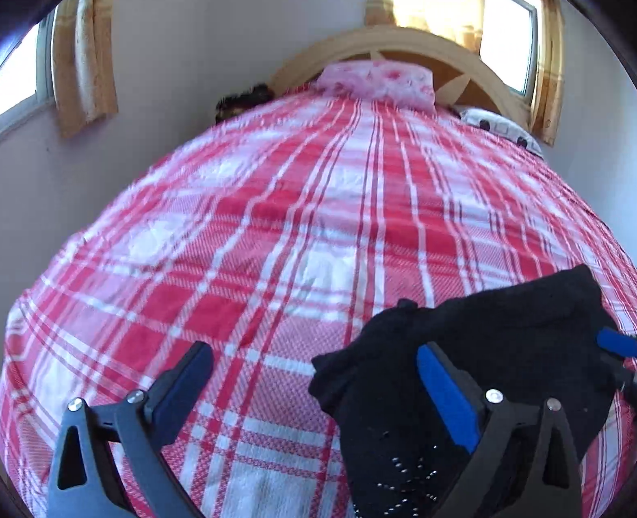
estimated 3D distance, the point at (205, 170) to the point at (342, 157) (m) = 0.196
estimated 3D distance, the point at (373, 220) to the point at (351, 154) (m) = 0.179
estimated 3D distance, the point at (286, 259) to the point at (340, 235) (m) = 0.055
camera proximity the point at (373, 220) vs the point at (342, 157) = point at (373, 220)
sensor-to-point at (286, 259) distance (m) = 0.188
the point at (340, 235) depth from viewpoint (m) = 0.214
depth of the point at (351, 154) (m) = 0.359
